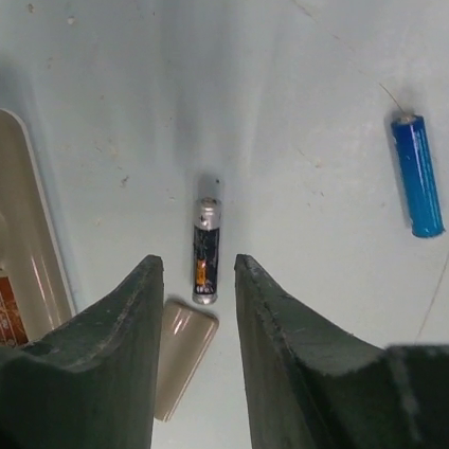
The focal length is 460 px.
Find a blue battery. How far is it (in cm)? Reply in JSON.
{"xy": [407, 128], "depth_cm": 14.9}
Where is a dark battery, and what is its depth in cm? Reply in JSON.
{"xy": [208, 220], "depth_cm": 16.9}
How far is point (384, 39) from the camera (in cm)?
14.7
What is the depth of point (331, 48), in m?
0.149
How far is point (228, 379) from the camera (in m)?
0.204
